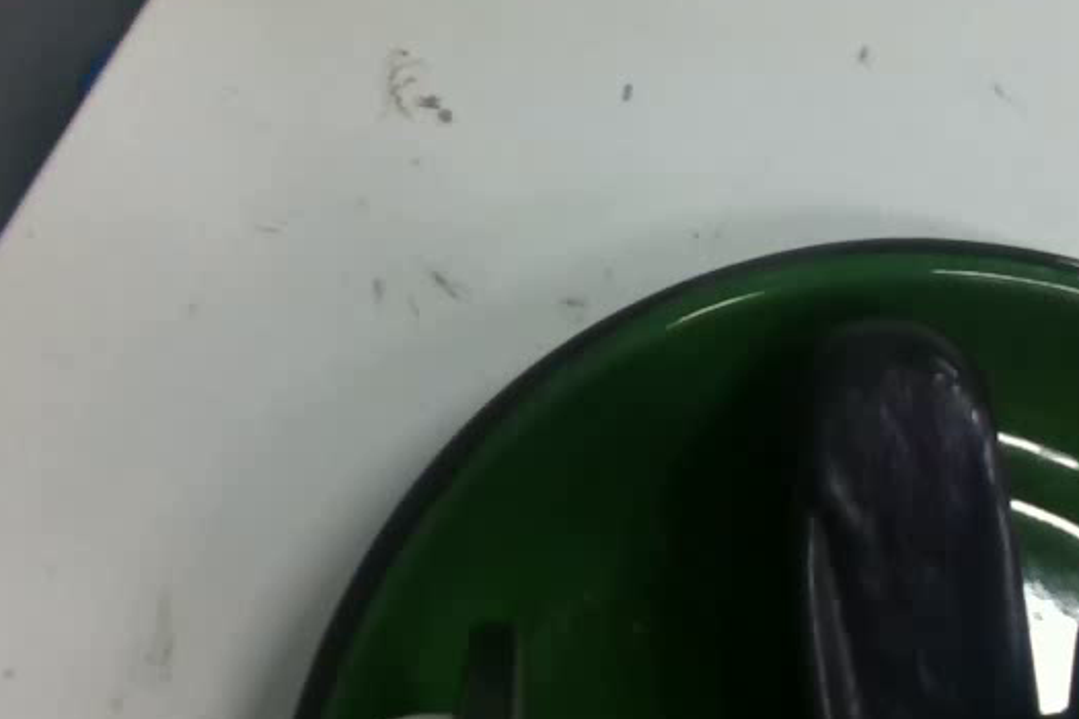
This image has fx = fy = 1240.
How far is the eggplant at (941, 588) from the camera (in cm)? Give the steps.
True size ≈ 3.4 cm
Endpoints: (801, 587), (1021, 590)
Size in the image = √((1021 − 801)² + (590 − 587)²) = 220 px
Distance = focal length × true size ÷ size in the image = 1240 × 3.4 ÷ 220 = 19.2 cm
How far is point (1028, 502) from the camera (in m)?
0.245
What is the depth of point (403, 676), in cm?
21.1
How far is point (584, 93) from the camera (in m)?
0.268
